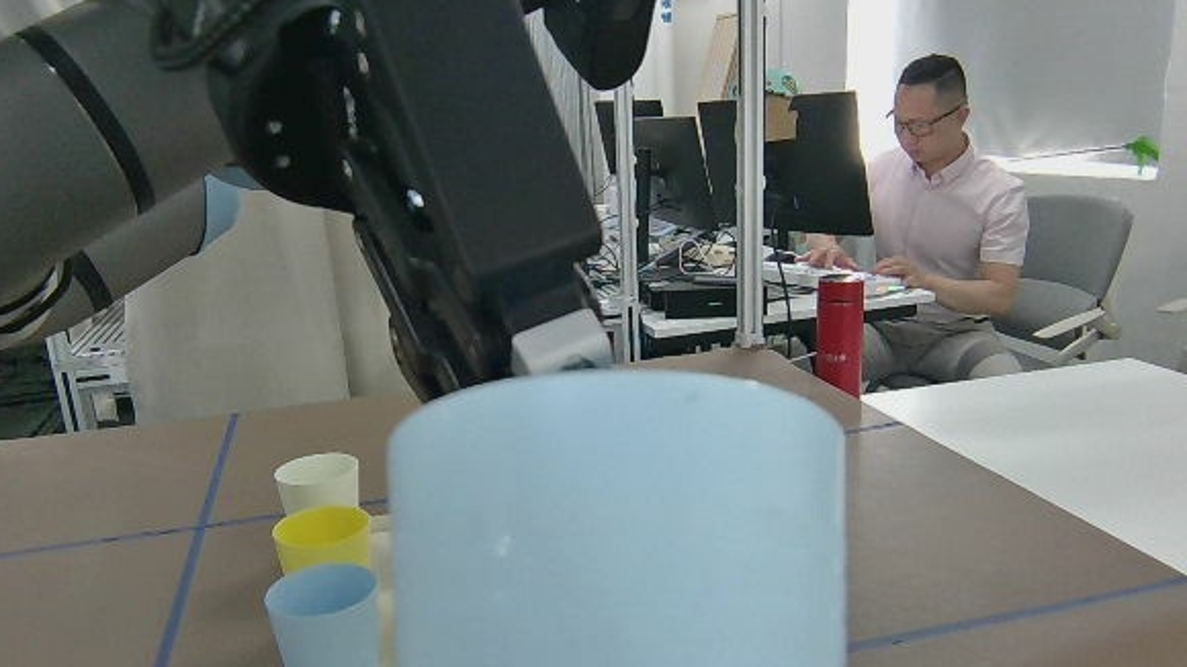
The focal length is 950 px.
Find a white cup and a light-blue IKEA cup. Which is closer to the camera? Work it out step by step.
White cup: pixel (316, 479), depth ≈ 90.2 cm
Light-blue IKEA cup: pixel (621, 541), depth ≈ 14.0 cm
Depths: 14.0 < 90.2
Closer: light-blue IKEA cup
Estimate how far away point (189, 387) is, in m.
1.920
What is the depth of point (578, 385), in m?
0.145
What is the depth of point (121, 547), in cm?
94.9
